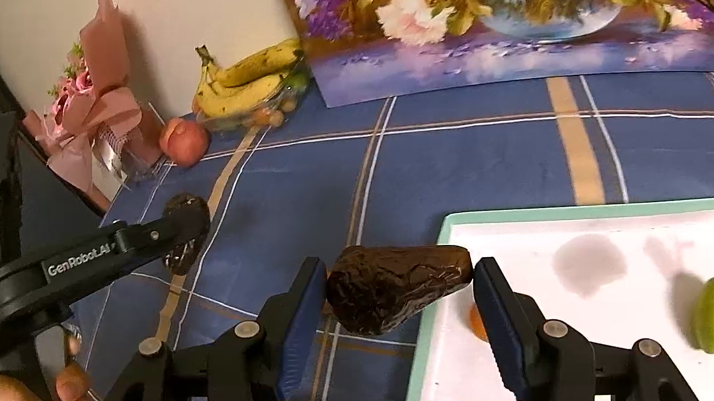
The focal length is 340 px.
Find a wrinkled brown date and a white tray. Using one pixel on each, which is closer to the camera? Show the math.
Wrinkled brown date: at (375, 287), depth: about 10.7 cm
White tray: at (623, 272), depth: about 20.2 cm
Comparison: 10.7 < 20.2
Closer: wrinkled brown date
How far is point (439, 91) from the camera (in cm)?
40.4
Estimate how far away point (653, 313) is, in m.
0.174
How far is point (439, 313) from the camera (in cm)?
22.9
